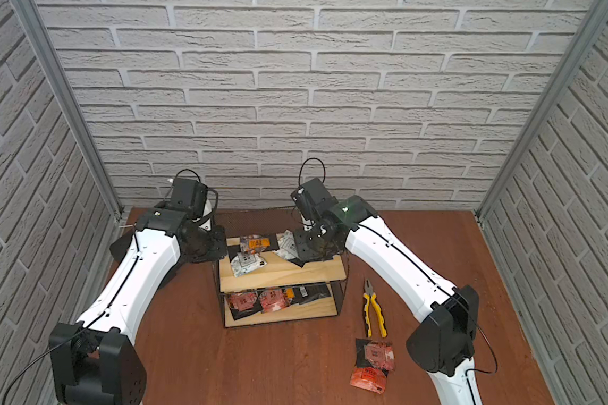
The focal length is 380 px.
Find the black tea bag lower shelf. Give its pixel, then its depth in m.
(303, 293), 1.010 m
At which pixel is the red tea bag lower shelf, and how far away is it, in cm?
(238, 301), 99.4 cm
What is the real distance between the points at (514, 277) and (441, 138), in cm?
45.6
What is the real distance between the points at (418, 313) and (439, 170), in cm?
71.8
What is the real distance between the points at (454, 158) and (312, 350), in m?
0.687
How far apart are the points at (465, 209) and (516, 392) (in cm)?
59.4
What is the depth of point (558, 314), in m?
0.934
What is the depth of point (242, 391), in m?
0.874
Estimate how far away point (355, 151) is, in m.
1.102
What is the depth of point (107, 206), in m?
1.211
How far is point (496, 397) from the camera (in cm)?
86.6
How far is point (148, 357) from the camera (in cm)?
92.5
